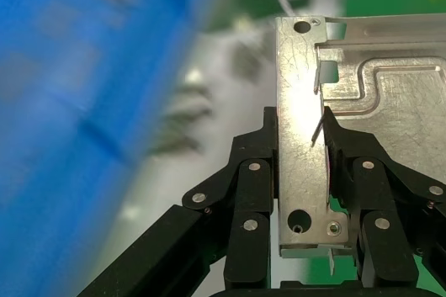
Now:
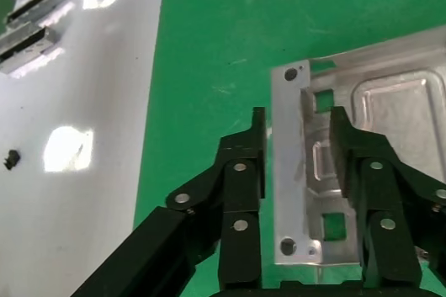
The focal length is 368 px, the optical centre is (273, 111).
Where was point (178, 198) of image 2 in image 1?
on the gripper
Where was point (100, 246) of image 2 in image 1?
out of view
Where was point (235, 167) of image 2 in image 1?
on the gripper
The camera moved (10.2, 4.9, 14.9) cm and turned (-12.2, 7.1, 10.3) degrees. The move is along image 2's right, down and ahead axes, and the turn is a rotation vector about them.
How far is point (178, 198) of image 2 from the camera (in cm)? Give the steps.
In image 1: it moves with the camera, so can't triangulate
Estimated depth: about 10.8 cm
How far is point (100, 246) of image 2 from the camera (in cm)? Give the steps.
In image 1: out of view, so can't triangulate
Estimated depth: about 39.1 cm
